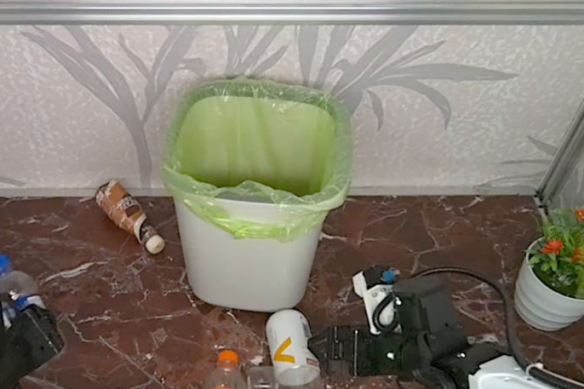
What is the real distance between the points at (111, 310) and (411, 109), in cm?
65.0
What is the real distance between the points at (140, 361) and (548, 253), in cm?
65.2
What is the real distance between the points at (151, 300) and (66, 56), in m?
0.436
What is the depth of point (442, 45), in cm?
105.3
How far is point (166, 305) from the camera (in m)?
1.078
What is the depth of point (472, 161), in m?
1.244
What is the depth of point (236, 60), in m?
1.065
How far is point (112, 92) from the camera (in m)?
1.106
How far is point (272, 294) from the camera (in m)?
1.041
